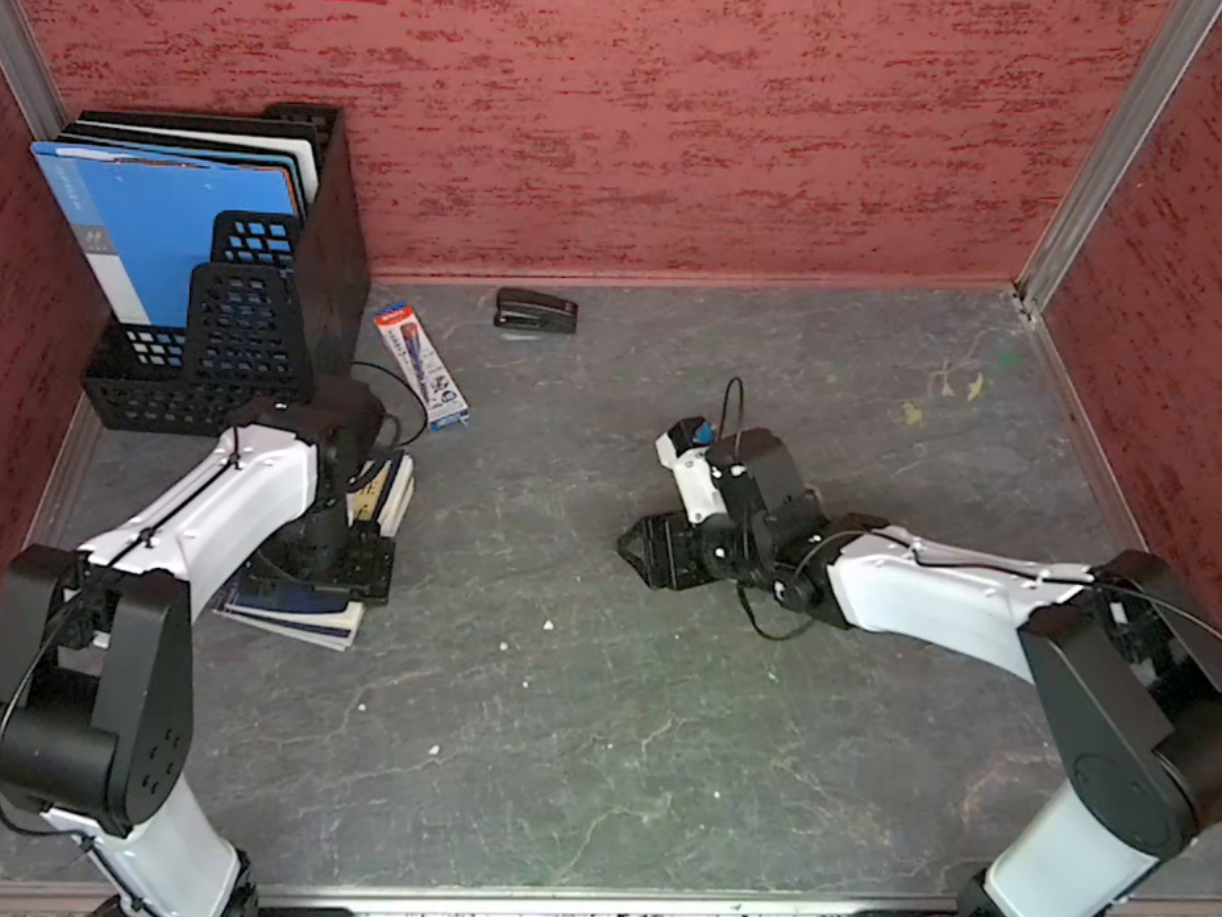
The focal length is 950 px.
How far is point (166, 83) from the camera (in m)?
1.040
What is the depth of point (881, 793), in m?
0.846
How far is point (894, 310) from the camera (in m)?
1.213
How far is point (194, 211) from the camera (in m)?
0.917
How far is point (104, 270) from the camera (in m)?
1.006
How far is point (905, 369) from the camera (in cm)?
115.3
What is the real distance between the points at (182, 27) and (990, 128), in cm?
89.3
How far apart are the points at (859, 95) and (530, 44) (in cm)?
36.6
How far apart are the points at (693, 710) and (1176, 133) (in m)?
0.791
